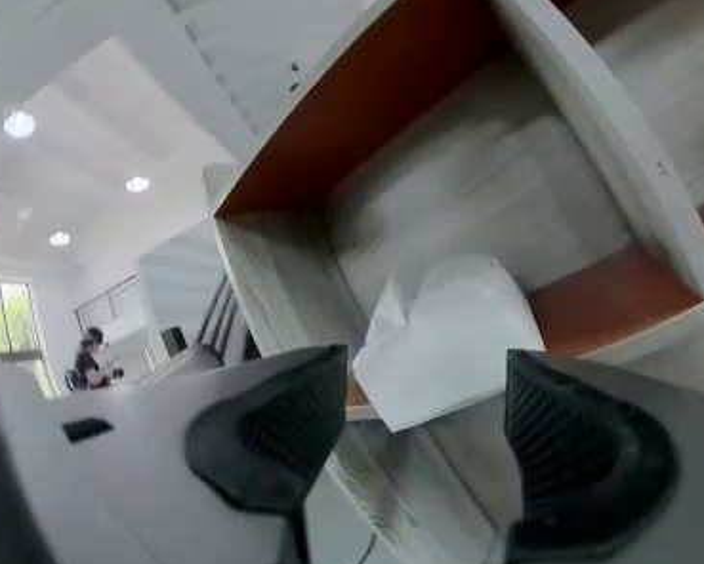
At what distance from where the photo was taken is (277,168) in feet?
0.802

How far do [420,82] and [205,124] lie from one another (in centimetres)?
222.9

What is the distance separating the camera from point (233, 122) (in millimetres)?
2077

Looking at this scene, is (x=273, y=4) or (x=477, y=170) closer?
(x=477, y=170)

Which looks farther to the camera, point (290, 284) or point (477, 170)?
point (290, 284)

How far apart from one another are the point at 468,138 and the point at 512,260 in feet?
0.394

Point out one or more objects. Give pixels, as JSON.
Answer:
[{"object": "shelf", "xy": [603, 126]}]

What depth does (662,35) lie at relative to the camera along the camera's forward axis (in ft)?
0.266

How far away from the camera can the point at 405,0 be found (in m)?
0.106

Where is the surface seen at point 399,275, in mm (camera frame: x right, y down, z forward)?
(52, -7, 318)

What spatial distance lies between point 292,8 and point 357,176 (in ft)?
6.096

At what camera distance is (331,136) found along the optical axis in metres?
0.225

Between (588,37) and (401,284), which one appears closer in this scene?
(588,37)

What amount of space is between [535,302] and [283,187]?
0.257 metres

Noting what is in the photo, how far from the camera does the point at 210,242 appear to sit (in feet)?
14.716

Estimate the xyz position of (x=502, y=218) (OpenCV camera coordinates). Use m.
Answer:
(0.131, -0.053, 0.223)

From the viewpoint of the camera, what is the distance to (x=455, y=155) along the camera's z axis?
23.5cm

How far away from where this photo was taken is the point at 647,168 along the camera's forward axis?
6.4 cm
